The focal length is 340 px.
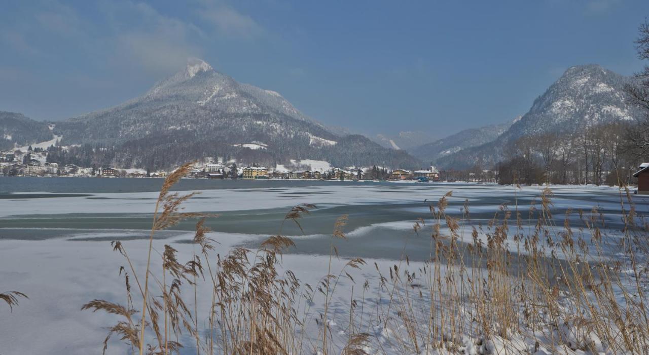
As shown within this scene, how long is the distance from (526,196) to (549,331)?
1475 inches

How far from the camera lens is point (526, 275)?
6605mm

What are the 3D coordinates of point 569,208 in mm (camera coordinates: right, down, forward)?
(3699, 474, 5129)

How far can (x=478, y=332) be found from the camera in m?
3.90

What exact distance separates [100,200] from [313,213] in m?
19.5

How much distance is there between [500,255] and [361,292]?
7.79 feet

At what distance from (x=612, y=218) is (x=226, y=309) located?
20.3 m

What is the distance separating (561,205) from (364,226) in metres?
19.3

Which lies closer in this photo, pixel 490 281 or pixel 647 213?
pixel 490 281

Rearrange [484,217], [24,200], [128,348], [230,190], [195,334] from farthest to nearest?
[230,190]
[24,200]
[484,217]
[128,348]
[195,334]

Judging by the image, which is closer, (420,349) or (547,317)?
(420,349)

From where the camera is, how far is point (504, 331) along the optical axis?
11.4ft

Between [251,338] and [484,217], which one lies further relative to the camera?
[484,217]

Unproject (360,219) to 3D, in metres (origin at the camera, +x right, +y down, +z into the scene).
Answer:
(1.86, 2.16, 17.66)

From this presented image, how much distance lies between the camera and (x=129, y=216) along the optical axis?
59.1ft

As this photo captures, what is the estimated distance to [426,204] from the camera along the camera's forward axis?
90.9 ft

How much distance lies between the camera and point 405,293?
595cm

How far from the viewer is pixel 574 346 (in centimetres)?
330

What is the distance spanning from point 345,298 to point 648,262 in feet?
18.1

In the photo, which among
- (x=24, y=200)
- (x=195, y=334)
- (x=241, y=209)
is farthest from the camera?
(x=24, y=200)

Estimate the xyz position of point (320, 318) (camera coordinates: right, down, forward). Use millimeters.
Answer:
(-59, 1943, 4668)

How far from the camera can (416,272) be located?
7262 mm

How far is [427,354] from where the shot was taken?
9.91 feet
